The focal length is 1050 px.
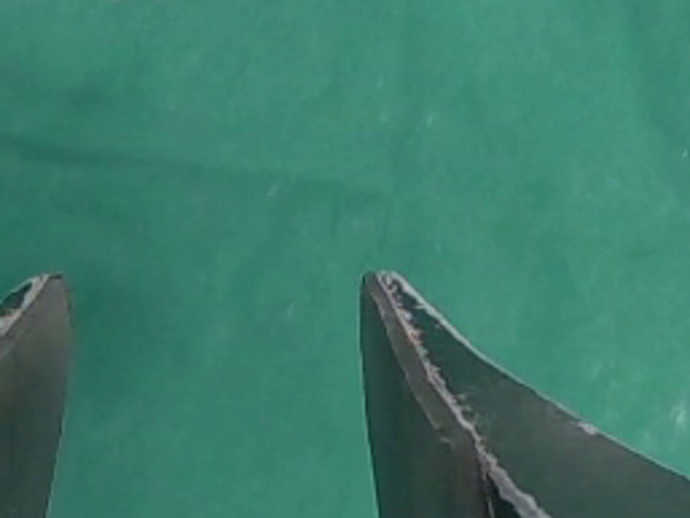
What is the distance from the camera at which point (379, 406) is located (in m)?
0.128

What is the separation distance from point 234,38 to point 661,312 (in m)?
0.131

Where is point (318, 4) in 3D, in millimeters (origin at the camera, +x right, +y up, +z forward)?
(-6, 54, 218)

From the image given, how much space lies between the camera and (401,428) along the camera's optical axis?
11.2cm

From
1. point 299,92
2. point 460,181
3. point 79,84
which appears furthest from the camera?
point 460,181

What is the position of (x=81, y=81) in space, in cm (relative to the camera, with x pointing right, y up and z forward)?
(-5.0, 3.3, 19.4)

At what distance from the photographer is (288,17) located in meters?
0.215

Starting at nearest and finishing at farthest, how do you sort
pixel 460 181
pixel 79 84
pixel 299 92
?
pixel 79 84 → pixel 299 92 → pixel 460 181

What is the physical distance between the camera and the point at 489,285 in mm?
243

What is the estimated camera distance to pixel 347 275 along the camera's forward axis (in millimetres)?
225

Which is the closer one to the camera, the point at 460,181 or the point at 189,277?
the point at 189,277

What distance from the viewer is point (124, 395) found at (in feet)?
0.665

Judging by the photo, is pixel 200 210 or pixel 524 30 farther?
pixel 524 30

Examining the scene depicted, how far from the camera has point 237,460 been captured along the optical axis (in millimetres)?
215

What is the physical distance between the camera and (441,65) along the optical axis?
23.4 centimetres

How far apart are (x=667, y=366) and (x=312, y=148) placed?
0.113 metres

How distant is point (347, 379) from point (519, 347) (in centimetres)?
4.6

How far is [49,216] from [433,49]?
0.093 meters

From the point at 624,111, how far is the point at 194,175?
115mm

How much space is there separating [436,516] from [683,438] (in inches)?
7.84

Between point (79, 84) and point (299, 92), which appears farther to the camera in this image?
point (299, 92)

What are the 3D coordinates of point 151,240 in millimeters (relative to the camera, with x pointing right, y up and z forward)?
(-38, 4, 203)

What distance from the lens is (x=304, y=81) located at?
0.217 m
